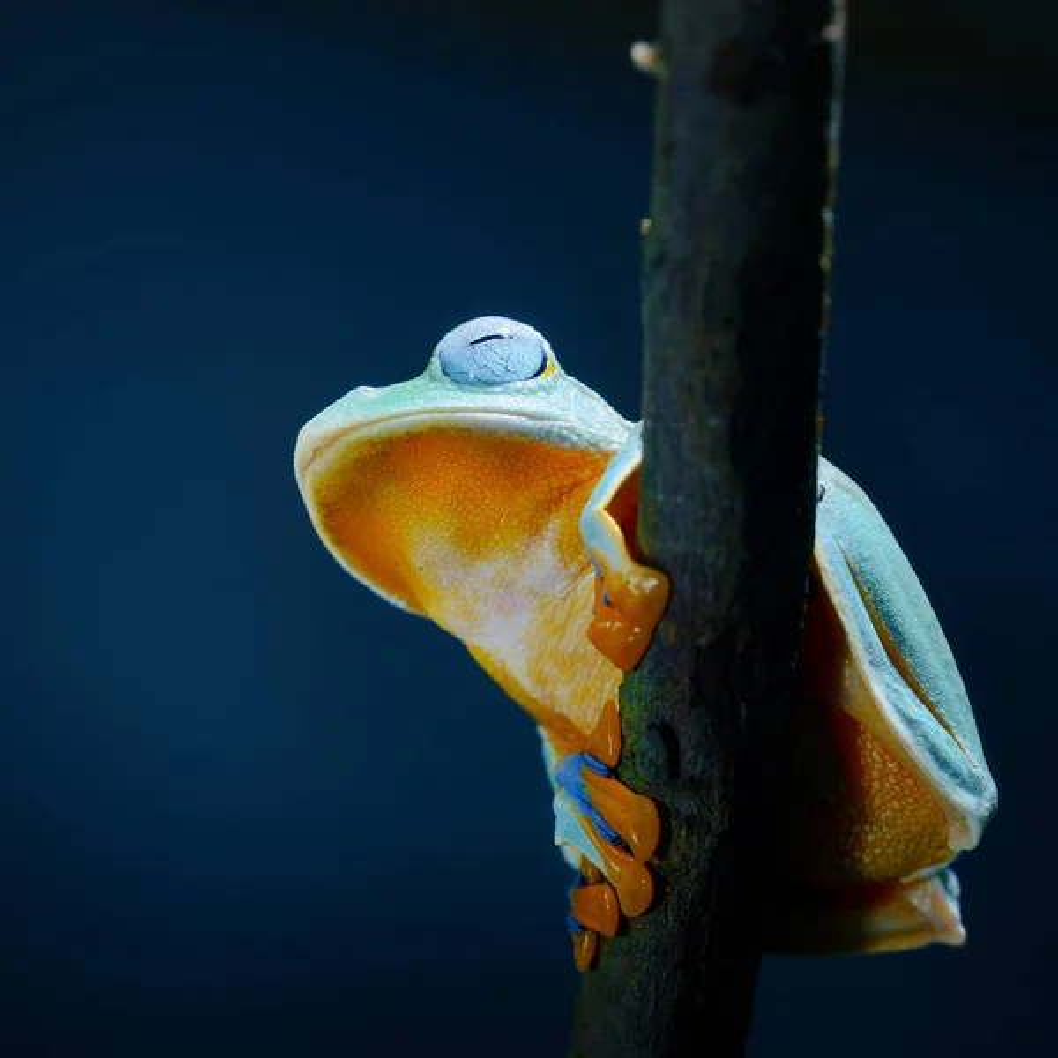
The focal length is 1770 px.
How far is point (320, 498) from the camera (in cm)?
16.3
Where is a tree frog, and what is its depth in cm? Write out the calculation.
Location: (581, 612)
Endpoints: (337, 401), (961, 924)
Apparent span = √((961 − 337)² + (924 − 401)²) = 814 px
Real span ≈ 7.2 cm
Depth = focal length × real span / apparent span = 1770 × 7.2 / 814 = 15.7 cm
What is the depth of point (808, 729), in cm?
15.3
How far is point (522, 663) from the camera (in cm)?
16.5
